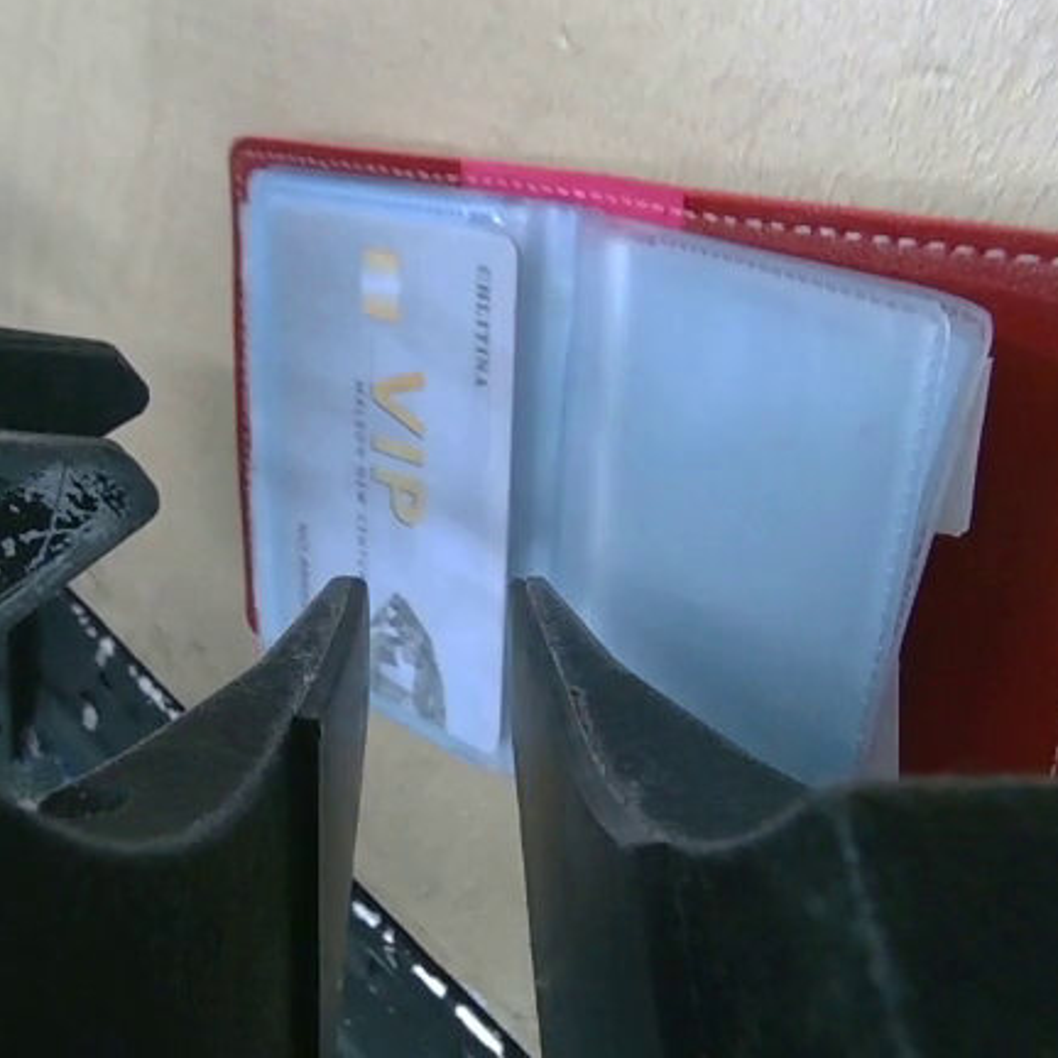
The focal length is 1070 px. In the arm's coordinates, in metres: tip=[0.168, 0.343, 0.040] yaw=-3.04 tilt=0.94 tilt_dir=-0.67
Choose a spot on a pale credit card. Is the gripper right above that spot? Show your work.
Pale credit card: at (380, 285)
Where the gripper would land: (528, 560)
Error right in the image ≈ -0.028 m
Error up in the image ≈ 0.040 m
Image right, in the arm's axes = (cos(yaw), sin(yaw)) = (cos(-3.04), sin(-3.04)) = (-0.995, -0.101)
Image up, in the arm's axes = (-sin(yaw), cos(yaw)) = (0.101, -0.995)
Move = error right * image right + error up * image up = -0.028 * (-0.995, -0.101) + 0.040 * (0.101, -0.995) = (0.032, -0.037) m
Goal = tip + move = (0.168, 0.343) + (0.032, -0.037) = (0.200, 0.306) m
Distance to move = sqrt(0.032^2 + (-0.037)^2) = 0.049 m
Lined up (within 0.02 m)? 0.049 >= 0.02, so no
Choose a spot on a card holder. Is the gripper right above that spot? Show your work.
Card holder: at (735, 420)
Where the gripper would land: (528, 560)
Error right in the image ≈ 0.036 m
Error up in the image ≈ 0.028 m
Image right, in the arm's axes = (cos(yaw), sin(yaw)) = (cos(-3.04), sin(-3.04)) = (-0.995, -0.101)
Image up, in the arm's axes = (-sin(yaw), cos(yaw)) = (0.101, -0.995)
Move = error right * image right + error up * image up = 0.036 * (-0.995, -0.101) + 0.028 * (0.101, -0.995) = (-0.033, -0.031) m
Goal = tip + move = (0.168, 0.343) + (-0.033, -0.031) = (0.135, 0.312) m
Distance to move = sqrt((-0.033)^2 + (-0.031)^2) = 0.045 m
Lined up (within 0.02 m)? 0.045 >= 0.02, so no
